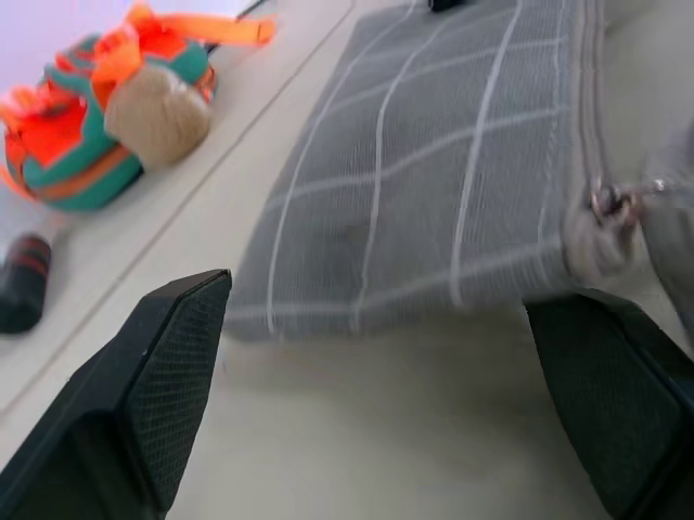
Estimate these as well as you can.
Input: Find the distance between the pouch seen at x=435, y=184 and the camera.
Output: 9.8 centimetres
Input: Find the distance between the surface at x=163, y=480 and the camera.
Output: 6.4 centimetres
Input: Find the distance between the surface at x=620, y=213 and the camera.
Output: 6.9 centimetres
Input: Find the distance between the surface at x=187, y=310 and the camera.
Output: 7.4 centimetres
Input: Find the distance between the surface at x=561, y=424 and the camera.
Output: 8.1 centimetres
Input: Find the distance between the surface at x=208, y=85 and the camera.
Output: 38.9 centimetres
